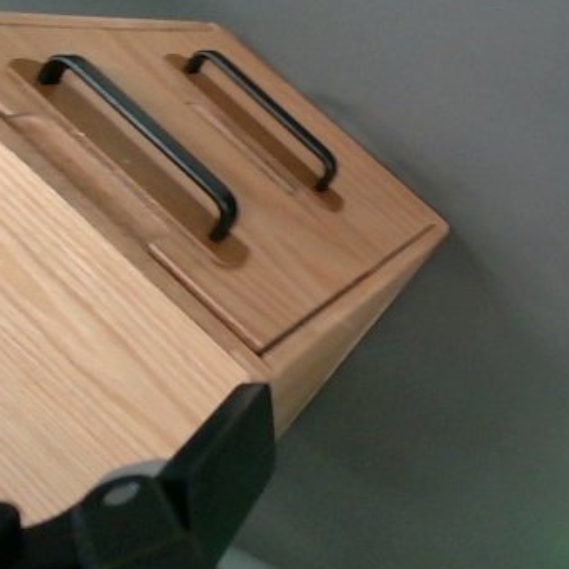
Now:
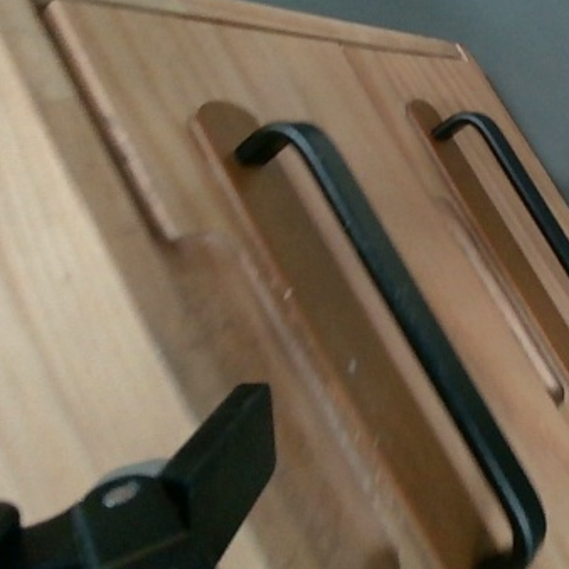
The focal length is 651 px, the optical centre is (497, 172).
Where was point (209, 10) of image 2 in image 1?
[5, 20]
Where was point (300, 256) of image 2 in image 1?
[86, 120]
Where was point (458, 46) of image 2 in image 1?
[211, 23]
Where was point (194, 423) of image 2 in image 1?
[39, 177]
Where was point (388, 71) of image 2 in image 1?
[146, 42]
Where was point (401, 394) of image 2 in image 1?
[158, 173]
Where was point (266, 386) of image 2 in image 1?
on the gripper
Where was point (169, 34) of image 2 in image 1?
out of view
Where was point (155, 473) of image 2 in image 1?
on the gripper
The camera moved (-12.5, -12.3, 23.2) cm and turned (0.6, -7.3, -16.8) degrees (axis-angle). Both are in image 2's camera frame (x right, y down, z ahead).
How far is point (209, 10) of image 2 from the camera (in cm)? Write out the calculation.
Same point in image 1: (5, 20)
Lens distortion: too large to triangulate
Estimated depth ≈ 25.3 cm
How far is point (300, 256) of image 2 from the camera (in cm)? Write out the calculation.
Same point in image 1: (86, 120)
Lens distortion: small
Without the rotation = (86, 120) rotated by (-0.6, 7.3, 16.8) degrees = (222, 33)
Disparity in y = 33 - 256 = -223 px
Pixels from centre = 33 - 172 = -139 px
Depth = (focal length · move down - pixels from centre · move ahead) / disparity = (651 · (-12.3) - (-139) · 23.2) / (-223) = (-8007.3 - (-3224.8)) / (-223) = -4782.5 / (-223) = 21.4 cm
